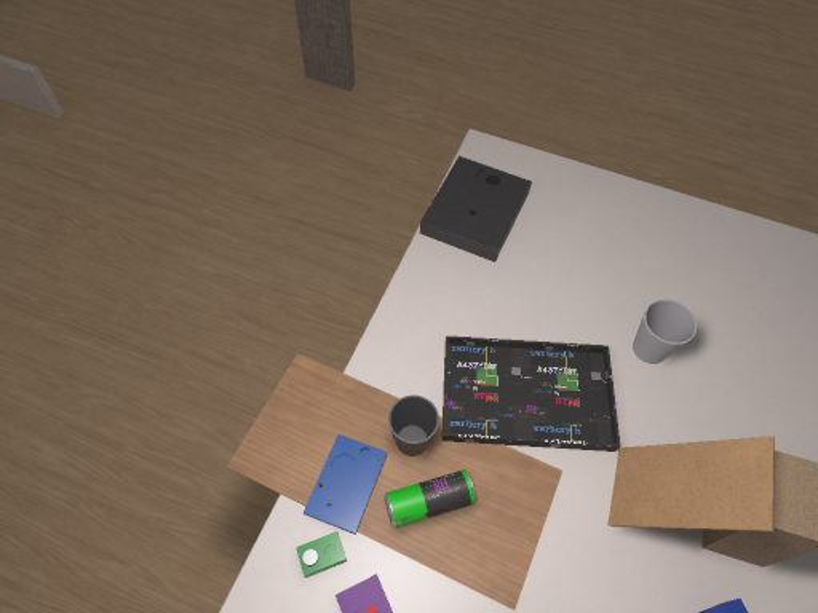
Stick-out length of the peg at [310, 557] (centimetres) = 1.3
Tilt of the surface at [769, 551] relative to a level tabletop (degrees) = 90
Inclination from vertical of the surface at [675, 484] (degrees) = 39
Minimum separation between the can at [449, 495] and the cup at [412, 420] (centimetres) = 4.7
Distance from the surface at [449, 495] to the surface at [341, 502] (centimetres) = 16.8
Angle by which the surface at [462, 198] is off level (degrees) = 0
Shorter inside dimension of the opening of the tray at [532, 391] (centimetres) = 17.3
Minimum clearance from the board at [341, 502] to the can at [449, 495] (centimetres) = 2.4
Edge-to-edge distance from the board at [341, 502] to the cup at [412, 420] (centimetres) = 1.8
